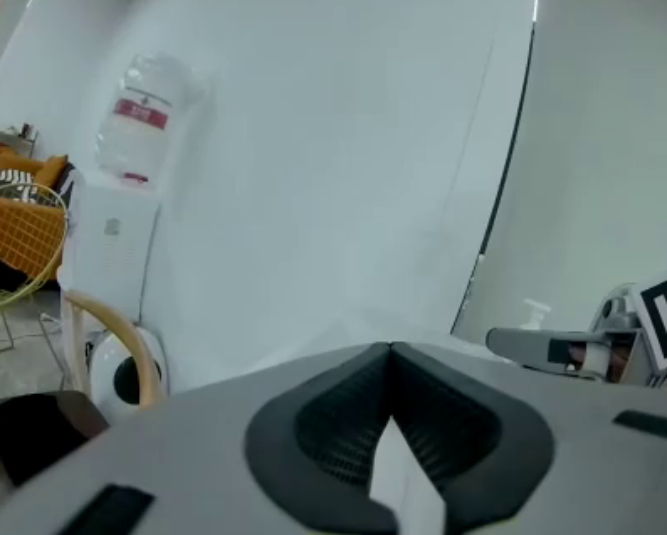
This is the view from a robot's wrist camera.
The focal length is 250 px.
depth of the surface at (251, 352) 0.746 m or so.
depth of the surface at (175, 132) 0.850 m or so.
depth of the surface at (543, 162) 0.495 m or so.
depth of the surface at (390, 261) 0.550 m or so.
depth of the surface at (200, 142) 0.809 m or so.
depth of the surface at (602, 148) 0.409 m or so.
